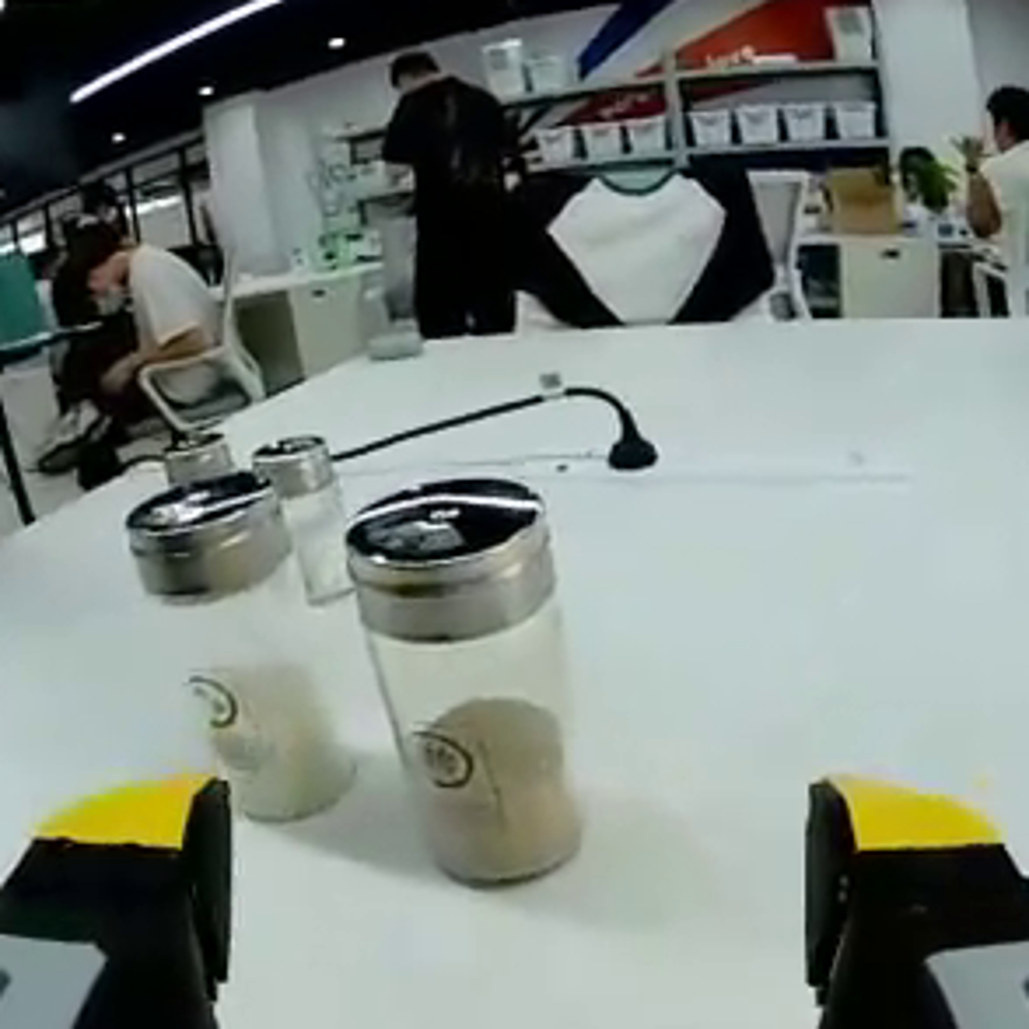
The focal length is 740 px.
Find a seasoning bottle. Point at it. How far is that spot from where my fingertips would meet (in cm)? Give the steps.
Where the fingertips would meet: at (579, 759), depth ≈ 12.8 cm
Seasoning bottle: at (449, 561), depth ≈ 16.8 cm
Ahead = object depth − fingertip depth = 16.8 − 12.8 = 4.0 cm
Right of the fingertips ≈ -2.7 cm
Down from the fingertips ≈ -3.2 cm
Distance = √(ahead² + right² + down²) = √(4.0² + (-2.7)² + (-3.2)²) = 5.8 cm
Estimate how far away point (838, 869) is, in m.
0.076
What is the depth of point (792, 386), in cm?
69.7
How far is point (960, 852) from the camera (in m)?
0.070
